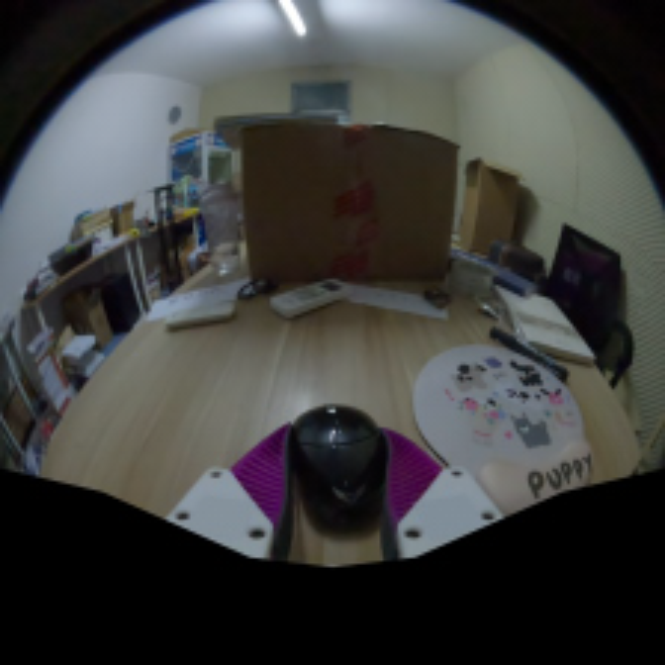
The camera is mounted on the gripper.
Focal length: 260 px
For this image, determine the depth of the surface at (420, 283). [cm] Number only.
51.1
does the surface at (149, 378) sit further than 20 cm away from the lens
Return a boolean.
true
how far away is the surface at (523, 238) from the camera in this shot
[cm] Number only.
167.0
